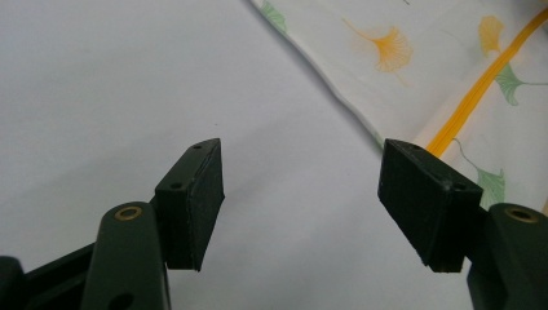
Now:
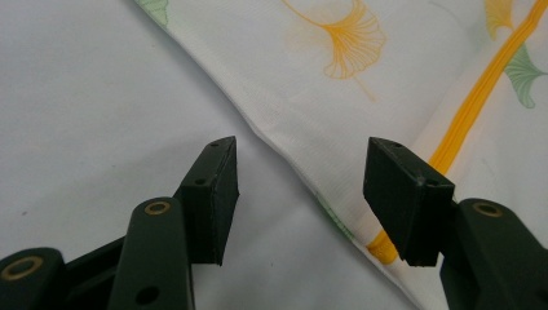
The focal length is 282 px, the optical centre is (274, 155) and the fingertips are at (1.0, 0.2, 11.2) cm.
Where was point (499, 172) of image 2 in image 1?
[491, 143]
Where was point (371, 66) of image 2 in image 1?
[404, 66]
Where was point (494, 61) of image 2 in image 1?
[487, 72]
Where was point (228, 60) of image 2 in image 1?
[318, 54]
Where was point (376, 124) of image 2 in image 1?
[409, 100]
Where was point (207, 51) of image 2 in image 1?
[307, 48]
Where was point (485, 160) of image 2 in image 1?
[481, 135]
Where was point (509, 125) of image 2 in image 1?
[499, 115]
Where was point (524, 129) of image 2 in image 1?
[510, 118]
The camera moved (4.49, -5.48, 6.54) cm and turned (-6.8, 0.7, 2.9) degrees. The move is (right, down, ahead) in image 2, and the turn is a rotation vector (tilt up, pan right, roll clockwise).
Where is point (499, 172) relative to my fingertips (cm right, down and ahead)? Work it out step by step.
Match in image 1: (491, 143)
Lens distortion: small
With the camera's turn undone = (491, 143) rotated by (6.8, -0.7, -2.9) degrees = (487, 98)
Parallax in y = 98 − 172 = -74 px
Pixels from centre = 98 − 155 = -57 px
Depth = (focal length × move down − pixels from centre × move ahead) ÷ parallax = (282 × (-5.48) − (-57) × 6.54) ÷ (-74) = (-1545.36 − (-372.78)) ÷ (-74) = -1172.58 ÷ (-74) = 15.8 cm
Right of the camera ≈ 12.8 cm
Down from the camera ≈ 1.0 cm
Offset = (right, down, depth) − fingertips = (12.8, 1.0, 15.8) − (1.0, 0.2, 11.2) = (11.8, 0.8, 4.6) cm
Between the fingers? no
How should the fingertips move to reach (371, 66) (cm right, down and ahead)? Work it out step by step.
Match in image 1: (404, 66)
Lens distortion: small
With the camera's turn undone = (404, 66) rotated by (6.8, -0.7, -2.9) degrees = (400, 21)
Parallax in y = 21 − 66 = -45 px
Pixels from centre = 21 − 155 = -134 px
Depth = (focal length × move down − pixels from centre × move ahead) ÷ parallax = (282 × (-5.48) − (-134) × 6.54) ÷ (-45) = (-1545.36 − (-876.36)) ÷ (-45) = -669 ÷ (-45) = 14.9 cm
Right of the camera = (x − centre x) × depth ÷ focal length = (371 − 274) × 14.9 ÷ 282 = 5.1 cm
Down from the camera = (y − centre y) × depth ÷ focal length = (66 − 155) × 14.9 ÷ 282 = -4.7 cm
Offset = (right, down, depth) − fingertips = (5.1, -4.7, 14.9) − (1.0, 0.2, 11.2) = (4.1, -4.9, 3.7) cm
Between the fingers? no
